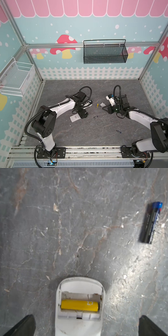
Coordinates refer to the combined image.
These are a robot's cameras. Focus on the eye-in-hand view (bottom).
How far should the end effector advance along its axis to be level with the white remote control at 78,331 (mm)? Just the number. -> 16
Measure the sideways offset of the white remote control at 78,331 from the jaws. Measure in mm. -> 8 to the left
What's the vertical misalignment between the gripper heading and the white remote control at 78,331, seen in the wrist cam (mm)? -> 36 down
